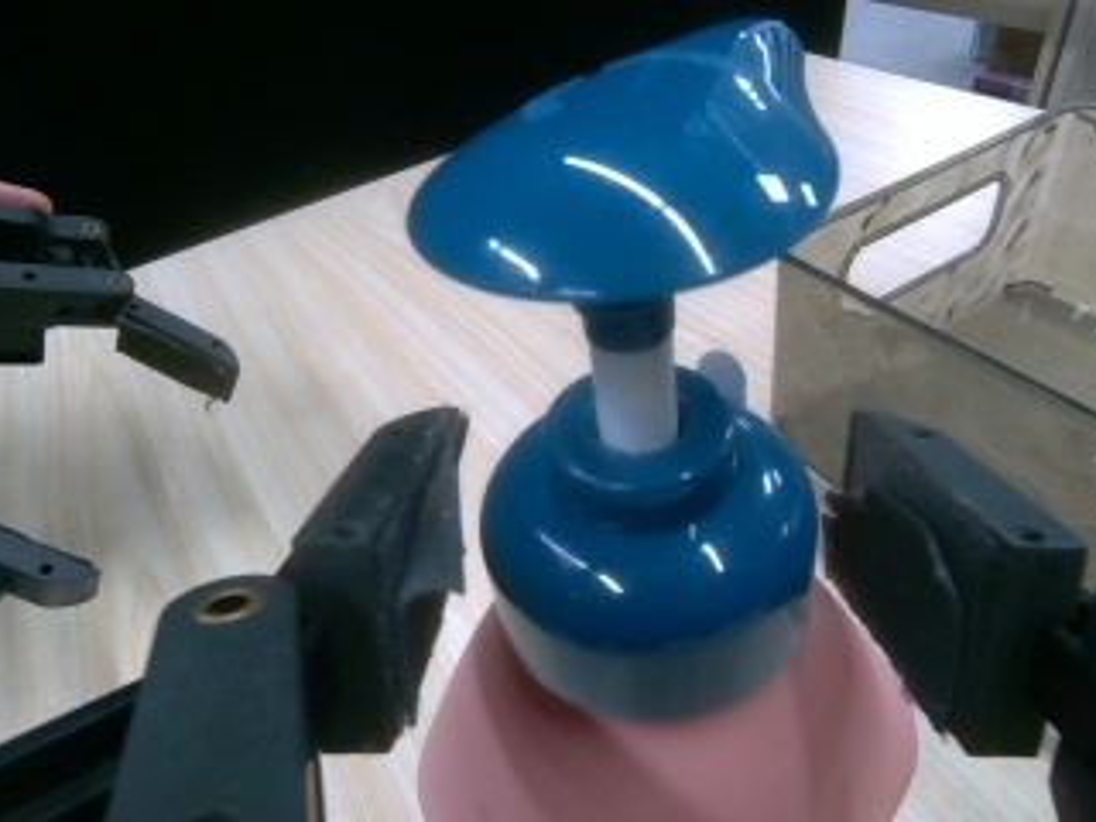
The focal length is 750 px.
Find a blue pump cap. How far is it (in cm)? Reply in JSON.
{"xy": [655, 176], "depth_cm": 5.2}
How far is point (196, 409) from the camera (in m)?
0.319
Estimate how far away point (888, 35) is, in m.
2.485
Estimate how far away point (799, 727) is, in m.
0.089
